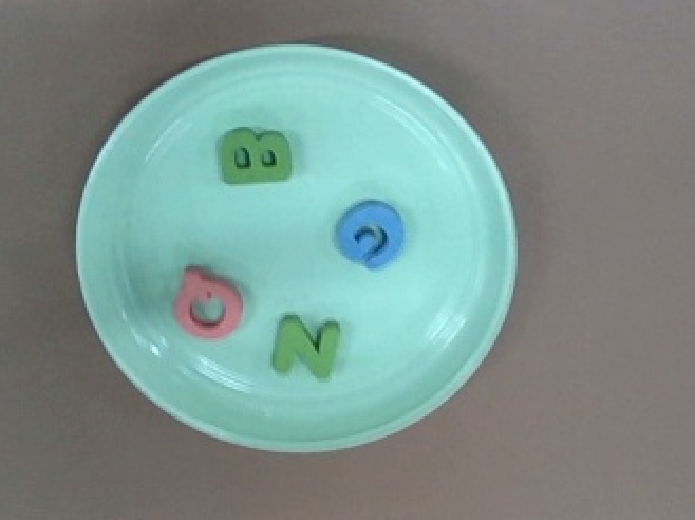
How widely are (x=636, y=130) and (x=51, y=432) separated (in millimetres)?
330

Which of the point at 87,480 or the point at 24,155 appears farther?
the point at 87,480

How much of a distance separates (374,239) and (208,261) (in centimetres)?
8.0

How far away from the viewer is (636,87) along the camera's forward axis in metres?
0.366

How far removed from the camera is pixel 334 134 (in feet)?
1.218

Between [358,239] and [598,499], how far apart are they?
0.685ft

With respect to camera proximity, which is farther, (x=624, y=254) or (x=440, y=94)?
(x=624, y=254)

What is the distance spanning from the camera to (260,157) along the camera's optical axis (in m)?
0.373

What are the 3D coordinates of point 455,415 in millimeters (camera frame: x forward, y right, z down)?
(432, 57, 82)

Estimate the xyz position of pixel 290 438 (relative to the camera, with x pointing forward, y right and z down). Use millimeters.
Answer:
(415, -28, 90)

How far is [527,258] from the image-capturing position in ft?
1.307

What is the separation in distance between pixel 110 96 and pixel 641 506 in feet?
1.165

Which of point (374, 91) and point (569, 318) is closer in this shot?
point (374, 91)

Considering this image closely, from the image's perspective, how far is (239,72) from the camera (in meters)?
0.352

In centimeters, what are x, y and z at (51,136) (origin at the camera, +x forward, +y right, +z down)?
(37.5, -13.3, -5.6)

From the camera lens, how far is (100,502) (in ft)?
1.476

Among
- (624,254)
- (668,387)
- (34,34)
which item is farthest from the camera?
(668,387)

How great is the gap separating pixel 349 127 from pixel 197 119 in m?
0.068

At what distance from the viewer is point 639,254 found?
0.397 metres

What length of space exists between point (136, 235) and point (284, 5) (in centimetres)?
12.6

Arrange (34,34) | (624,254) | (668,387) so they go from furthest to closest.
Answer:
(668,387) > (624,254) > (34,34)

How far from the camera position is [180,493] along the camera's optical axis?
44.9cm

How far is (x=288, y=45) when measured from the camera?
1.105ft
